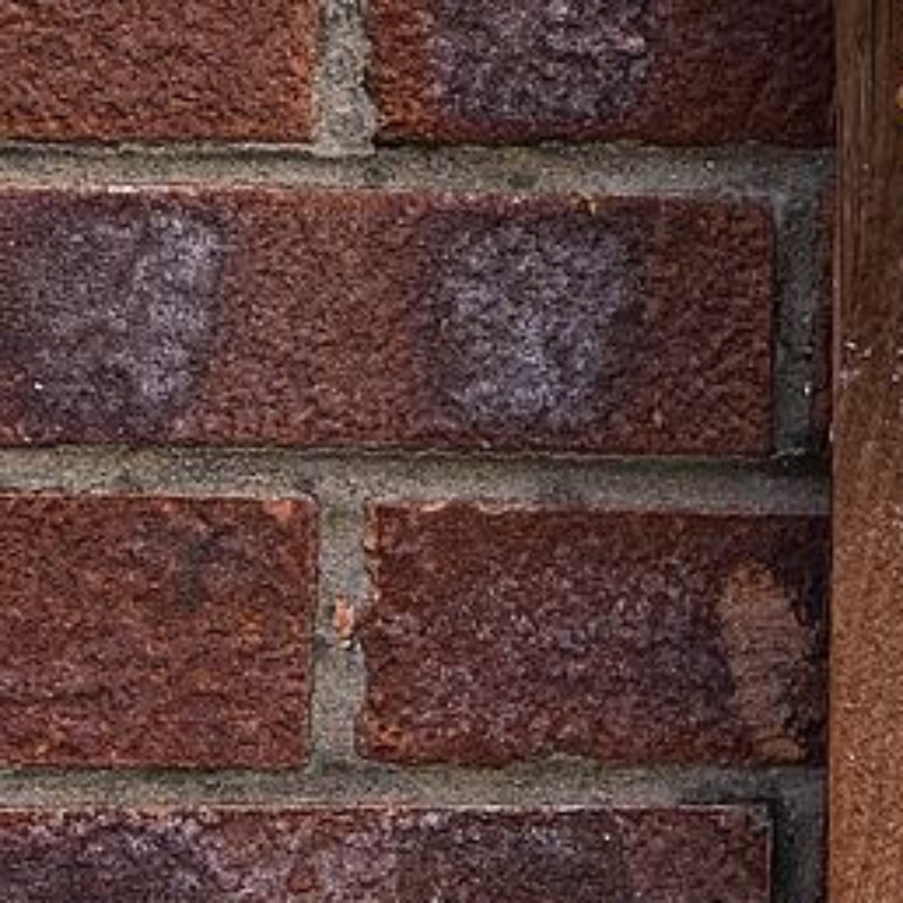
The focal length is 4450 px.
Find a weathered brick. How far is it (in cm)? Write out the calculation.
Pixel: (593, 635)
Endpoints: (365, 631), (824, 642)
Apparent size = √((824 - 365)² + (642 - 631)²) = 459 px
Physical size ≈ 11.3 cm
Distance from the camera = focal length · physical size / apparent size = 4450 · 11.3 / 459 = 109.6 cm
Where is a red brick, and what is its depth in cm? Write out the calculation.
Pixel: (603, 12)
Endpoints: (376, 8), (827, 15)
Apparent size = √((827 - 376)² + (15 - 8)²) = 451 px
Physical size ≈ 11.1 cm
Distance from the camera = focal length · physical size / apparent size = 4450 · 11.1 / 451 = 109.5 cm
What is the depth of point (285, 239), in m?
1.095
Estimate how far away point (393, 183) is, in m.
1.099
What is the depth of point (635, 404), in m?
1.097
